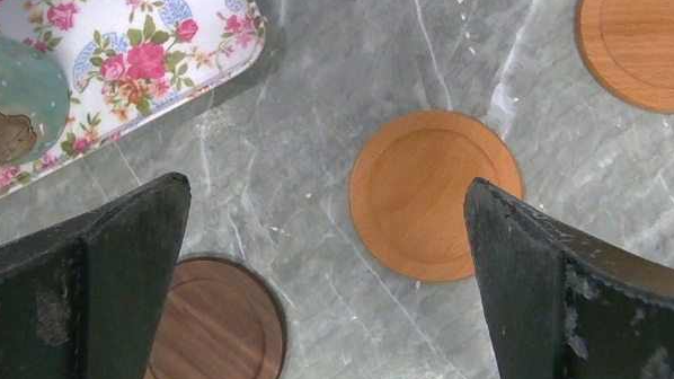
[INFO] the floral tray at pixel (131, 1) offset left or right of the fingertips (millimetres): left 124
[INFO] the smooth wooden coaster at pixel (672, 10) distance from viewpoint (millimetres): 247
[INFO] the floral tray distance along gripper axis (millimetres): 161
